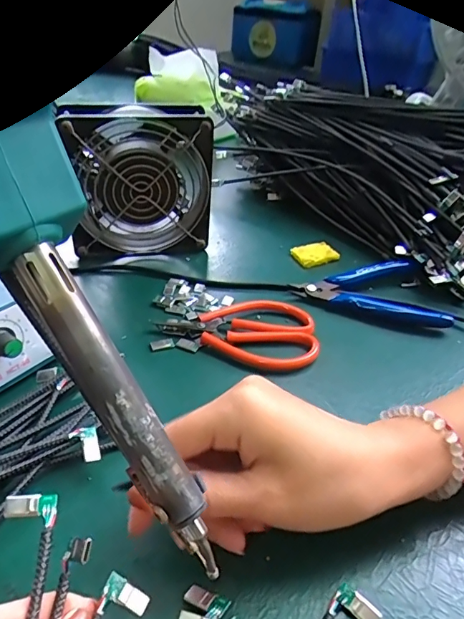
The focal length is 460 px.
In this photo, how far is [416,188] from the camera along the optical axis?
42.4 cm

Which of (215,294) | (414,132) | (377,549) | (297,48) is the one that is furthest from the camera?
(297,48)

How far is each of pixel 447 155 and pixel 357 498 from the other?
1.133ft

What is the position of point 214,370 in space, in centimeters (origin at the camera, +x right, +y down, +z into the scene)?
(-1.2, 4.1, 31.5)

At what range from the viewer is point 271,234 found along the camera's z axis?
478mm

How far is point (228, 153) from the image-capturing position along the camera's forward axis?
1.720 ft

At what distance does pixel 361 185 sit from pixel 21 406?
1.181 ft

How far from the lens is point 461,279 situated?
400 mm

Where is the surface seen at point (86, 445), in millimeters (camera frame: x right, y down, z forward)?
(-75, 70, 240)

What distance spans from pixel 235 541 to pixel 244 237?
0.343m

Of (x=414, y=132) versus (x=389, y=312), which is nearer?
(x=389, y=312)

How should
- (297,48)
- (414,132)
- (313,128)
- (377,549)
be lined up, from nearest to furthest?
(377,549) → (414,132) → (313,128) → (297,48)

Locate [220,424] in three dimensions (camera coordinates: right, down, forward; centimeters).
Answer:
(-0.5, 4.8, 19.2)

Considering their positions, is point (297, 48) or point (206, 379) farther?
point (297, 48)

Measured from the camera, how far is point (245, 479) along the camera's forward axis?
0.627ft

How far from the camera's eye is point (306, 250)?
43.3 cm

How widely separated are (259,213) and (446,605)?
1.318 ft

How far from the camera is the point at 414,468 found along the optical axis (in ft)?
0.664

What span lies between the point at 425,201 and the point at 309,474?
1.032 feet

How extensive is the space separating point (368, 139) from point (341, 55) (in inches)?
27.21

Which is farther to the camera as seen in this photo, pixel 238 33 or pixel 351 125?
pixel 238 33

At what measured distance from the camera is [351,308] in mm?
361

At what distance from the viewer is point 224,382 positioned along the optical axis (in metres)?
0.311
